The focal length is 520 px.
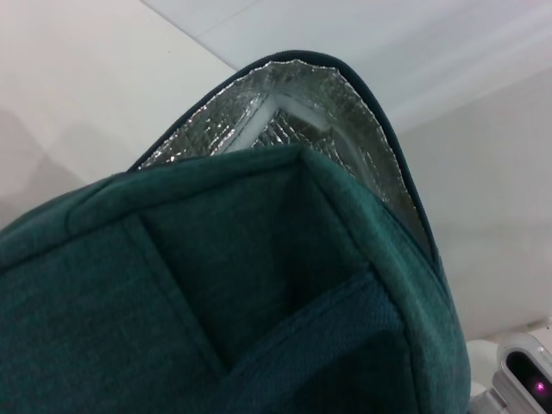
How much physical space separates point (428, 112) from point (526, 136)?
306 mm

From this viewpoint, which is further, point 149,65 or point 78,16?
point 149,65

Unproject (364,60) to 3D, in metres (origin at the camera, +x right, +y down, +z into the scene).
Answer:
(0.157, -0.250, 0.884)

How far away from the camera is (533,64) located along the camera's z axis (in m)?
1.30

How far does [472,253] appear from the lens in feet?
5.08

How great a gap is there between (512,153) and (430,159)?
0.22 meters

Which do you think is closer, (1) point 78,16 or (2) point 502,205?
(1) point 78,16

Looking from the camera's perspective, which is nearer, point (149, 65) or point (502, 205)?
point (149, 65)

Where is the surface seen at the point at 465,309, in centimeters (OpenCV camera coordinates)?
(58.3, 29.9, 158.5)

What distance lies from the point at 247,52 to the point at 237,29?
0.212ft

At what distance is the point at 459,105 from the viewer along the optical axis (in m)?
1.45

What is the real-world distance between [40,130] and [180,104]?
0.748 feet

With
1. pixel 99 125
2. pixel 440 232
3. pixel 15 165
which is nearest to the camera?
pixel 15 165

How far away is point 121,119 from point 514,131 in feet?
4.37

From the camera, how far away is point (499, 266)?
1544mm

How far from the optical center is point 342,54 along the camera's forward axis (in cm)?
82.9

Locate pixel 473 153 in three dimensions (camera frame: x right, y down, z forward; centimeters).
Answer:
(56.8, -15.9, 148.4)

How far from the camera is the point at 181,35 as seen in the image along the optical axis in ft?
1.99

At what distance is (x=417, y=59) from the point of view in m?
0.97

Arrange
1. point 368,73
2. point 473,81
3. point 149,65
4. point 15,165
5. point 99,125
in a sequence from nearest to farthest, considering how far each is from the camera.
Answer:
point 15,165
point 99,125
point 149,65
point 368,73
point 473,81

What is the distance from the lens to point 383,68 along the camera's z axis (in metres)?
0.95

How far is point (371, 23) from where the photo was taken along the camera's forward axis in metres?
0.76

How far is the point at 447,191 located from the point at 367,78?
2.184 ft
